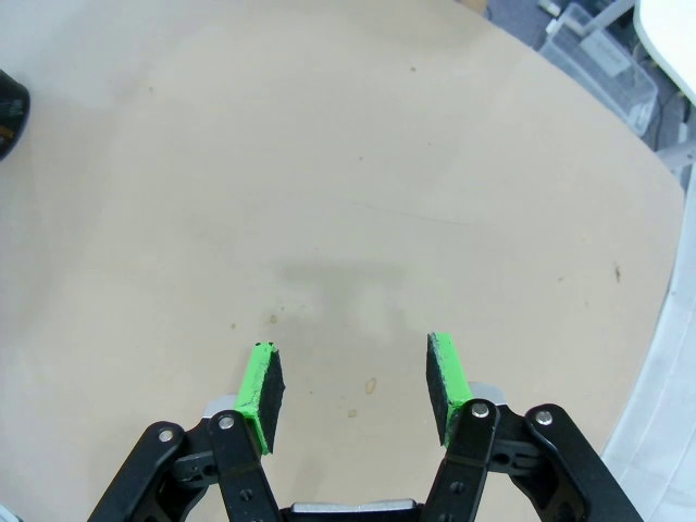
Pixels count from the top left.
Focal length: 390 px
the spot at (350, 340) depth (from camera) (centimeters) = 25.3
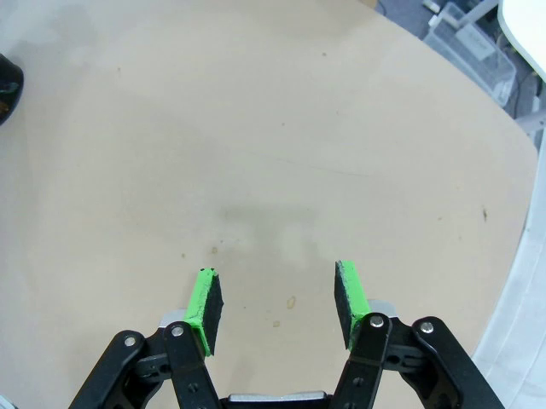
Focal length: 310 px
the spot at (432, 248) depth (from camera) (centimeters) = 27.1
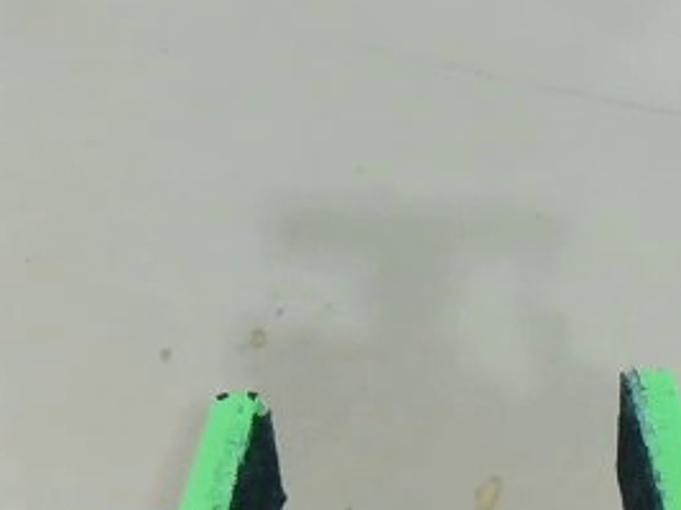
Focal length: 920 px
the spot at (350, 215) depth (from camera) (centimeters) = 25.3
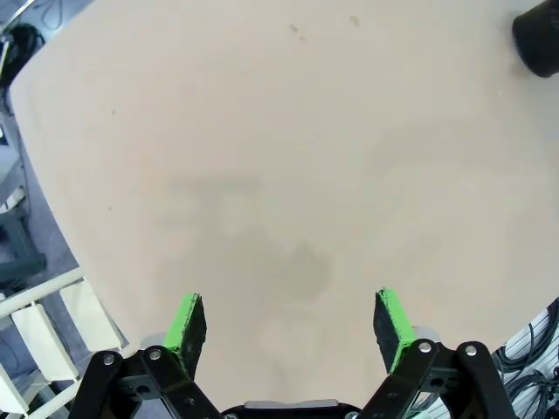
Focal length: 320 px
the spot at (429, 97) depth (from camera) (centimeters) = 26.3
